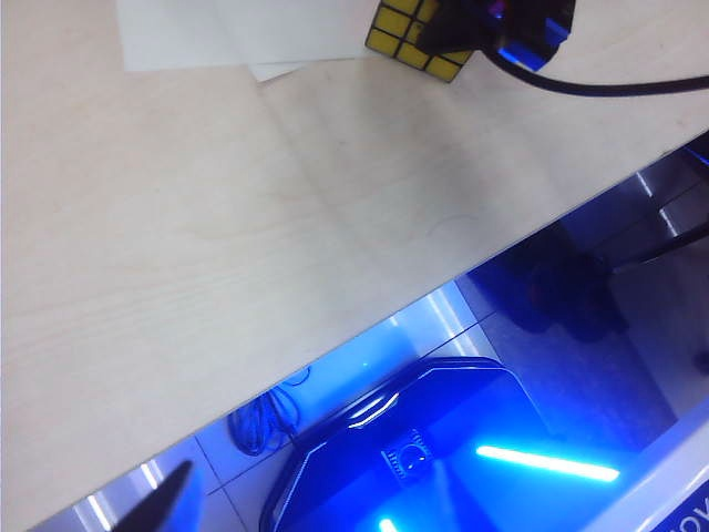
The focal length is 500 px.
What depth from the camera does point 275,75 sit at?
28.5 cm

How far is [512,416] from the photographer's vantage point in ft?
3.17

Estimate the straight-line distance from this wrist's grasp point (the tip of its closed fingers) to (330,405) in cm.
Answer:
94.7

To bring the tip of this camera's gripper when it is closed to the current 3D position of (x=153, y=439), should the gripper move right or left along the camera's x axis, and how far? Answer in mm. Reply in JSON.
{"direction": "left", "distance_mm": 92}

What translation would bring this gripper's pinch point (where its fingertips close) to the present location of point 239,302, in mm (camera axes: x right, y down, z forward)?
(-56, -20, 168)

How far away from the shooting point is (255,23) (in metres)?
0.29

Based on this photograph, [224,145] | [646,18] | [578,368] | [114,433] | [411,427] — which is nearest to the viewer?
[114,433]

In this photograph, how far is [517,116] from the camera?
1.033 ft

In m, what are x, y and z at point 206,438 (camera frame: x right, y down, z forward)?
(-0.297, 0.323, 0.955)

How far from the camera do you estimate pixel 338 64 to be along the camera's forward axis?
29.5 centimetres

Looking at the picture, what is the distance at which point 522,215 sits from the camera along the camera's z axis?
1.000ft

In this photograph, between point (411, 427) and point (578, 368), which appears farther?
point (578, 368)

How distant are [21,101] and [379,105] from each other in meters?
0.19

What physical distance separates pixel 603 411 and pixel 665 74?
949 millimetres

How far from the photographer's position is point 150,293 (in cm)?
25.4

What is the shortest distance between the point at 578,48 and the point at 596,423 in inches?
38.89

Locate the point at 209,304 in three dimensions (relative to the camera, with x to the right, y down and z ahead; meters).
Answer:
(-0.079, 0.019, 0.259)

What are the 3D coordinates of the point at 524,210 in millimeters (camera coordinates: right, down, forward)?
(97, -35, 306)

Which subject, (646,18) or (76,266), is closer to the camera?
(76,266)

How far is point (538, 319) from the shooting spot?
1.12 m

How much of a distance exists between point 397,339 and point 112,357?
844 millimetres

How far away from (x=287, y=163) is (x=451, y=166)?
9.7 cm

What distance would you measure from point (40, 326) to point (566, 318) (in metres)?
1.08

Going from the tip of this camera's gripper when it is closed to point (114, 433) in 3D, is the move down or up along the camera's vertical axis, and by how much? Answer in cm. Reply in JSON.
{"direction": "down", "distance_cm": 4.1}

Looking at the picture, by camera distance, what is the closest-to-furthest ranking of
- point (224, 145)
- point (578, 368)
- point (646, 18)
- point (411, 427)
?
1. point (224, 145)
2. point (646, 18)
3. point (411, 427)
4. point (578, 368)

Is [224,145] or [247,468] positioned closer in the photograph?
[224,145]

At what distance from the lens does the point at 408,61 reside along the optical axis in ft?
0.98
